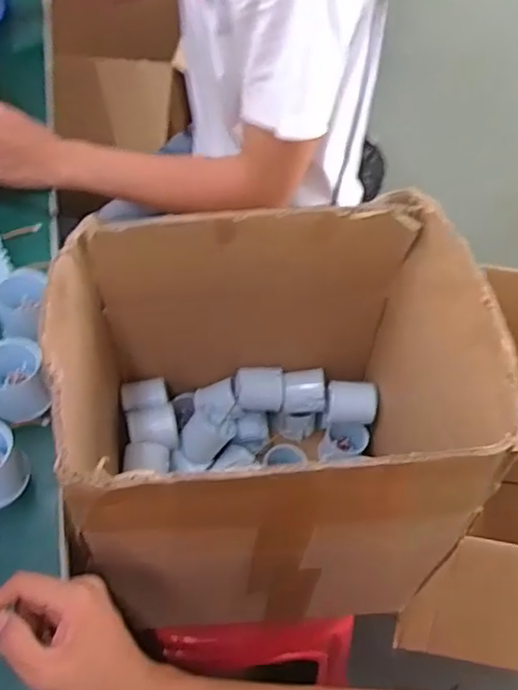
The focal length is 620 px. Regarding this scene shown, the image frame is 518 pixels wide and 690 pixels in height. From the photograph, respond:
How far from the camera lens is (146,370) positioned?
30.27 inches

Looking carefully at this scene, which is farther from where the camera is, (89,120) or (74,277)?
(89,120)

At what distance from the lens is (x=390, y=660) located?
109.8cm

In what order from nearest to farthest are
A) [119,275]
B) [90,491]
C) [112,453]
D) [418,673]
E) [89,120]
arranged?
[90,491], [119,275], [112,453], [418,673], [89,120]

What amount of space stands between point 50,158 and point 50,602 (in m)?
0.491

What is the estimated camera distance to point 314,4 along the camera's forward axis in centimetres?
55.7

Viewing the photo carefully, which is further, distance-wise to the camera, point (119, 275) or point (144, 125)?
point (144, 125)

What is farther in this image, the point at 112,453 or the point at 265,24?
the point at 112,453

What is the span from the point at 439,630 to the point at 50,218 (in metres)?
0.731

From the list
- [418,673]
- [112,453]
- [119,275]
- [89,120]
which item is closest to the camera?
[119,275]

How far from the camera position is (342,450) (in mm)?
809

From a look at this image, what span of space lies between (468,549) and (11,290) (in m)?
0.646

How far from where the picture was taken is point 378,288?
0.700 m

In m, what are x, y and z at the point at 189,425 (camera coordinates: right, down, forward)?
(-0.086, 0.099, 0.753)

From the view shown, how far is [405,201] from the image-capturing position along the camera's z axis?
0.587m

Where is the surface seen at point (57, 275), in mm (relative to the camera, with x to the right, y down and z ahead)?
(-172, -58, 523)

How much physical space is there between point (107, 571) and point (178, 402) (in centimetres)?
33.2

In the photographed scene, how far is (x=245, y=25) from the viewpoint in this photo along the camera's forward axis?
0.586 meters

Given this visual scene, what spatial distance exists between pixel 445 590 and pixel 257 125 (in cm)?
63.1

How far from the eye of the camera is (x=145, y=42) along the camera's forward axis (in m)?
1.503

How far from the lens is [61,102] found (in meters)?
1.421

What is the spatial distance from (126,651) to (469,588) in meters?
0.580

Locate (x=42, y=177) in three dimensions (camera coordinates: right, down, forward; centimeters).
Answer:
(-24.6, -18.9, 70.3)
